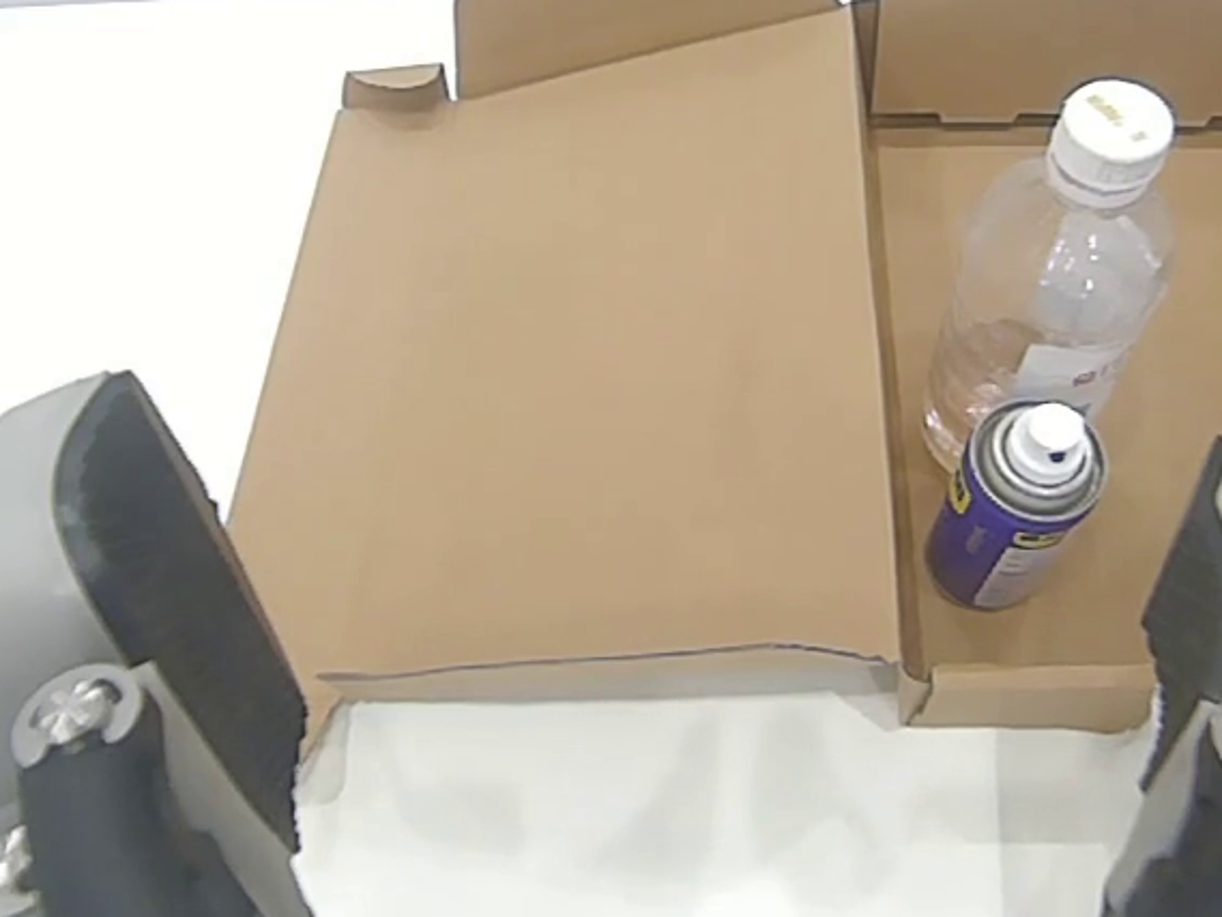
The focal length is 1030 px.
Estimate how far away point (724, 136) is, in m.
0.456
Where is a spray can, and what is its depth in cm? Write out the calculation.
Location: (1025, 482)
Edge pixels: (955, 469), (1066, 535)
Apparent span = √((1066 − 955)² + (535 − 469)²) = 129 px
Physical span ≈ 3.9 cm
Depth = focal length × physical span / apparent span = 1030 × 3.9 / 129 = 31.1 cm
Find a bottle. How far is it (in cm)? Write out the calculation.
Location: (1064, 269)
Edge pixels: (962, 255), (1155, 306)
Apparent span = √((1155 − 962)² + (306 − 255)²) = 200 px
Physical span ≈ 6.0 cm
Depth = focal length × physical span / apparent span = 1030 × 6.0 / 200 = 30.9 cm
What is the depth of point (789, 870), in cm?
35.6
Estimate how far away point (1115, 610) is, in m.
0.394
